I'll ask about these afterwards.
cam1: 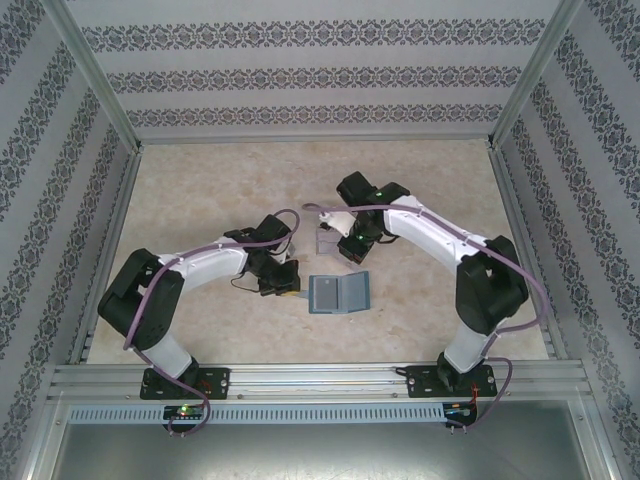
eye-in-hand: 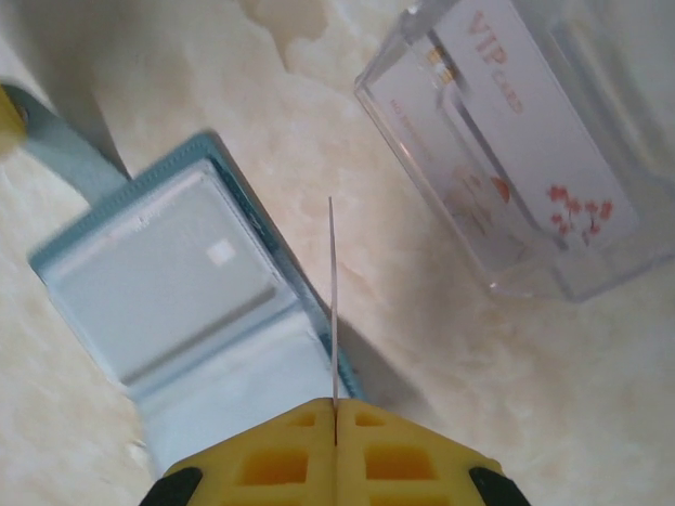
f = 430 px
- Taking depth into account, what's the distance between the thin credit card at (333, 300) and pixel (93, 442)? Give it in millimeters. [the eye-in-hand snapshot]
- The straight-line distance between the thin credit card at (333, 300) and pixel (93, 442) is 145 millimetres.
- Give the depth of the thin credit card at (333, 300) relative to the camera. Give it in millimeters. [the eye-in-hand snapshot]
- Looking through the camera, the thin credit card at (333, 300) is about 187 millimetres away.
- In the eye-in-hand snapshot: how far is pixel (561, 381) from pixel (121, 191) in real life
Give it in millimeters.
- The straight-line distance between pixel (121, 191) and pixel (561, 381) is 208 millimetres.
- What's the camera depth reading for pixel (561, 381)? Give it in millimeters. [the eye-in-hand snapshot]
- The distance from the camera to pixel (561, 381) is 185 millimetres.
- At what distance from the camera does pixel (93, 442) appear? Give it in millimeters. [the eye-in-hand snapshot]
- The depth of pixel (93, 442) is 211 millimetres.
